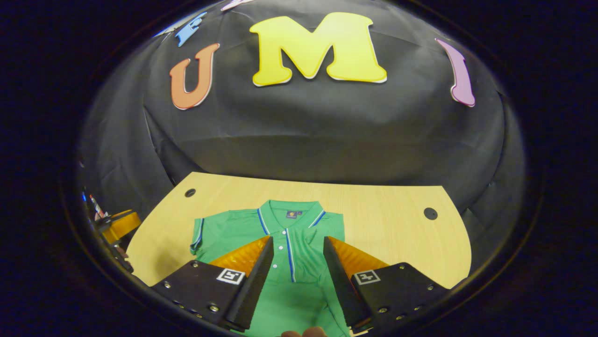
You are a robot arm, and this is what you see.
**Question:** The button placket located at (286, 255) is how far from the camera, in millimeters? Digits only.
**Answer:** 273

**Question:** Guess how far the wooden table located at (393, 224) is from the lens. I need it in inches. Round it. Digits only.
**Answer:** 13

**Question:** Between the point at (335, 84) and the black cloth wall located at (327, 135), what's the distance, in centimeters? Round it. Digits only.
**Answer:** 16

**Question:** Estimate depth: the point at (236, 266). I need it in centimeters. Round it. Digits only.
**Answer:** 8

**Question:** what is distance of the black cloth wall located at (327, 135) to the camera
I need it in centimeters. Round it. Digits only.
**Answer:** 39

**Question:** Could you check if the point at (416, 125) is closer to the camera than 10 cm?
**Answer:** No

